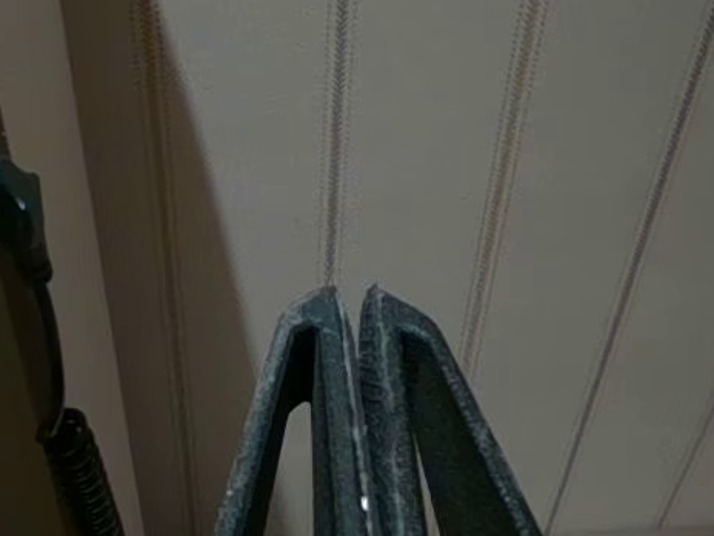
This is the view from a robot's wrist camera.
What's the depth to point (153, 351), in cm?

77.7 centimetres.

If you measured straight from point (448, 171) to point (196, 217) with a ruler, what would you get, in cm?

17.7 centimetres.

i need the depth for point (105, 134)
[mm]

637 millimetres.

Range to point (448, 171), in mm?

700 millimetres.

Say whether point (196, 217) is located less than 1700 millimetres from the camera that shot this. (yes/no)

Yes.

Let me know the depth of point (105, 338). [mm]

694 millimetres.

